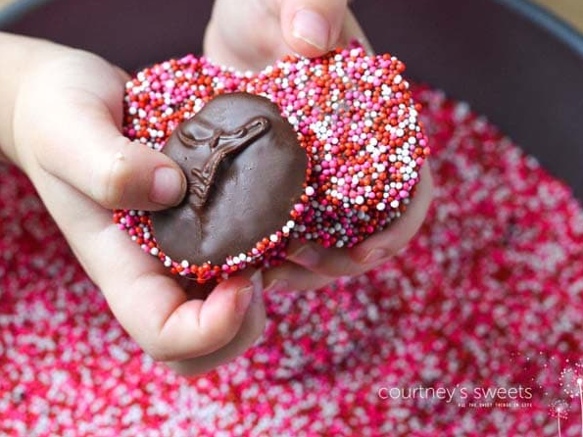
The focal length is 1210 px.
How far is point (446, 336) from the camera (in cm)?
43.7
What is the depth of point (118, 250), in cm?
37.1
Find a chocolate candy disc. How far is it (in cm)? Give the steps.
Location: (230, 178)
Opposite edges: (191, 263), (269, 102)
Size in the image = sqrt((269 - 191)**2 + (263 - 102)**2) = 179 px
Physical size ~ 4.8 cm
Depth = focal length * physical size / size in the image = 1210 * 4.8 / 179 = 32.4 cm
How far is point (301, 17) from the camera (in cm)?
35.9
